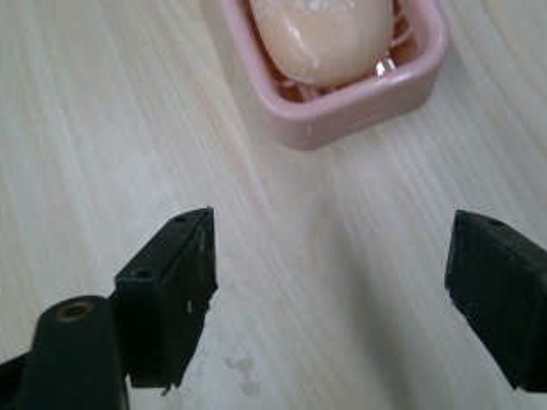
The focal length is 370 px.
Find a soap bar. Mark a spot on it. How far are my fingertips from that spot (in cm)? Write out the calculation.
Where the fingertips would meet: at (324, 226), depth ≈ 11.2 cm
Soap bar: at (327, 36), depth ≈ 14.5 cm
Ahead = object depth - fingertip depth = 14.5 - 11.2 = 3.3 cm
Right of the fingertips ≈ 0.4 cm
Down from the fingertips ≈ -7.2 cm
Straight-line distance = √(ahead² + right² + down²) = √(3.3² + 0.4² + (-7.2)²) = 7.9 cm
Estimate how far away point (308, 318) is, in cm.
16.6
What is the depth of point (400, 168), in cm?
17.4
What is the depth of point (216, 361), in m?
0.167
